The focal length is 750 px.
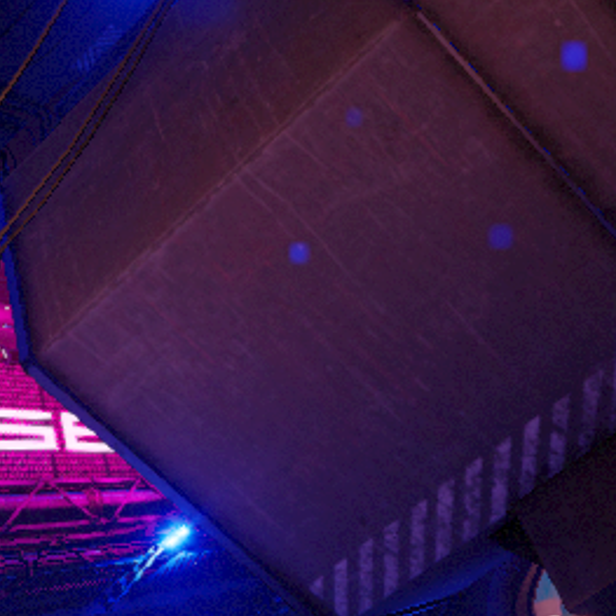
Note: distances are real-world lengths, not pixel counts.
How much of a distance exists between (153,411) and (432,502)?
330cm

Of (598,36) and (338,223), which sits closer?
(598,36)

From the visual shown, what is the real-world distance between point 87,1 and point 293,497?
10.4 metres

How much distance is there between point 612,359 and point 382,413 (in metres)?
2.54

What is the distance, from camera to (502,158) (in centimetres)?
696

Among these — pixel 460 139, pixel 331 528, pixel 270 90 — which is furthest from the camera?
pixel 331 528

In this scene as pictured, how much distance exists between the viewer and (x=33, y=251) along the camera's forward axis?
31.3 feet

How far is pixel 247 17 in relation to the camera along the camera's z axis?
7928mm

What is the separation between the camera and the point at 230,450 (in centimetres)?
913

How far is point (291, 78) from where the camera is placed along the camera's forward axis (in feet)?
24.0

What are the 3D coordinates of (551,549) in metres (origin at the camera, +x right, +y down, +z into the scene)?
(2.68, 2.53, 8.40)

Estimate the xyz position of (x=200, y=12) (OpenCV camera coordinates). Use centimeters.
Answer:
(-123, -344, 847)

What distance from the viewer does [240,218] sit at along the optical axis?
7805mm

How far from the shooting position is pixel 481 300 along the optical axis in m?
7.70

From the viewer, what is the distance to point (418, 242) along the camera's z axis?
7.54 metres

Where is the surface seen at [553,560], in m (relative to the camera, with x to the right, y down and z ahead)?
(2.69, 2.64, 8.37)

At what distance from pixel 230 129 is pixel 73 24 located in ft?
29.1

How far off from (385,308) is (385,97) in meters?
2.24

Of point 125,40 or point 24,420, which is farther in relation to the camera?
point 24,420

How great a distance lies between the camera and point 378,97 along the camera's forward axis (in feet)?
22.8

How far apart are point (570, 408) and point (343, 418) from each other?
2476 mm

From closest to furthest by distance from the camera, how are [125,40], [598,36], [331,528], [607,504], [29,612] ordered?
[598,36], [607,504], [331,528], [125,40], [29,612]

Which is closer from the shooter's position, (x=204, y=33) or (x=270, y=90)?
(x=270, y=90)
